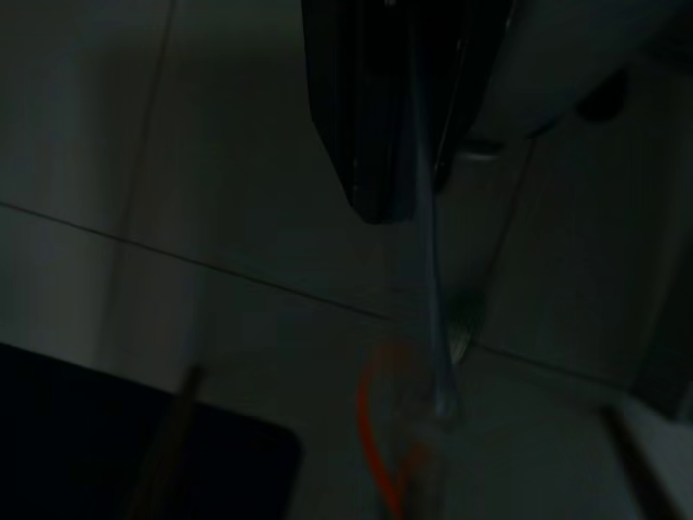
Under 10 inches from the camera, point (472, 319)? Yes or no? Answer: no
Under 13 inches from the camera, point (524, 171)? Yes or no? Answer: no
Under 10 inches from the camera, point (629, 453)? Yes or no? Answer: no
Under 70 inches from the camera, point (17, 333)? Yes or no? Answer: yes
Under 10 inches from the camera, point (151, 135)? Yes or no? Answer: no
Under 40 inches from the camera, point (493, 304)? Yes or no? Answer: yes
